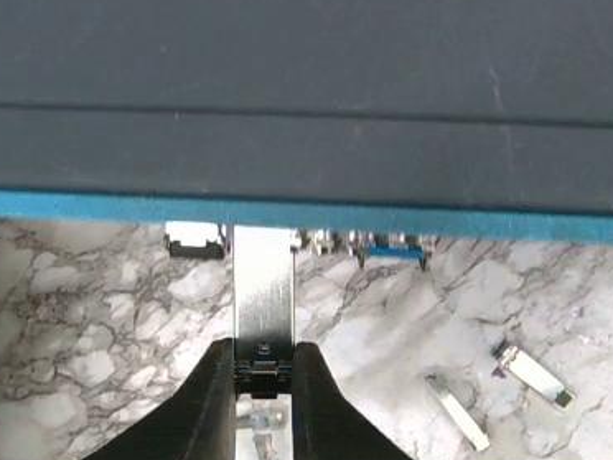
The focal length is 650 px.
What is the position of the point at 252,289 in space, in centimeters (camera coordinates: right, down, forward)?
(-1.3, 1.4, 15.0)

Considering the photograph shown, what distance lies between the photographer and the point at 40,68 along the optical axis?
12.0 centimetres

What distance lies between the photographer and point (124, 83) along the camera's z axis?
0.119 m

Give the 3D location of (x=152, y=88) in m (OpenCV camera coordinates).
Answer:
(-0.028, -0.026, 0.119)

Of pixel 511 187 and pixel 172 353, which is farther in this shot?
pixel 172 353

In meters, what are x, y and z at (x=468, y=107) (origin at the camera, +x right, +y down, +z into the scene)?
(0.029, -0.021, 0.117)

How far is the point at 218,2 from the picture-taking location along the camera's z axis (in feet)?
0.388

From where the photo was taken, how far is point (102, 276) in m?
0.437

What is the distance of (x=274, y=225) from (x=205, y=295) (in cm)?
32.1

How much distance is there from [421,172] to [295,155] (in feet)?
0.074

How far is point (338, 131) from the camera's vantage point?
0.386 feet

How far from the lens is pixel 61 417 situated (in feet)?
1.426

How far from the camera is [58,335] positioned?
43.8cm

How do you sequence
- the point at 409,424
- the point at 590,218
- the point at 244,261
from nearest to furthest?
the point at 590,218 → the point at 244,261 → the point at 409,424

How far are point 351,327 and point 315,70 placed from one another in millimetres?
319

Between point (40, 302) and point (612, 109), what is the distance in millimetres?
408

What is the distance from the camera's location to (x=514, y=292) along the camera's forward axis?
414mm

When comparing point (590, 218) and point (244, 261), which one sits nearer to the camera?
point (590, 218)

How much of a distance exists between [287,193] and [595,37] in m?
0.061

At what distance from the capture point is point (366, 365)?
1.376ft

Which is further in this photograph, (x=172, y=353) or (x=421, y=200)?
(x=172, y=353)

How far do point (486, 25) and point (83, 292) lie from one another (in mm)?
379

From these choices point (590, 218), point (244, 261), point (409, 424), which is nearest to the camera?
point (590, 218)
